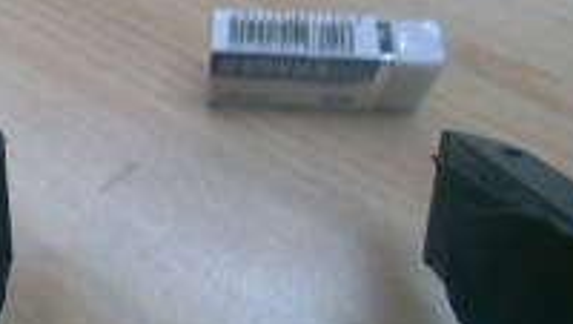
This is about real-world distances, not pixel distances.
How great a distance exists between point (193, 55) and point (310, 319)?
0.059 m

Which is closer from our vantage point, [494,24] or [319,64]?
[319,64]

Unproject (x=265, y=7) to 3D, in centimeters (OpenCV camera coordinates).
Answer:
(-0.5, -3.5, 14.1)

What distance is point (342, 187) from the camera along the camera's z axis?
0.125 meters

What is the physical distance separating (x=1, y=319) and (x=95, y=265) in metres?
0.019

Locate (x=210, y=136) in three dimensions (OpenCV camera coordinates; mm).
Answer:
(-16, -5, 125)

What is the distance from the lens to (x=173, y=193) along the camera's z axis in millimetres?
119

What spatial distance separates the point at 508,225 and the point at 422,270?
0.040m

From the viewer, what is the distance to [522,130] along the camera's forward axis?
0.445 ft

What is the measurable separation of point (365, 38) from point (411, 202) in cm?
3.2

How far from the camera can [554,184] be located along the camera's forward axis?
0.083 metres

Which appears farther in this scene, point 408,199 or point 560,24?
point 560,24

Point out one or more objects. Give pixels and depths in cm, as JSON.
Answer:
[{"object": "small white eraser", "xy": [325, 55], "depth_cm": 11.6}]

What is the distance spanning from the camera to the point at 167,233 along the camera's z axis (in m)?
0.116

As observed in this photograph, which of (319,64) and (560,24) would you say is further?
(560,24)

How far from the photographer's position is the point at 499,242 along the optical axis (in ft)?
0.274

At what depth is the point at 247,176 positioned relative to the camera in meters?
0.123

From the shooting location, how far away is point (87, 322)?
10.7cm
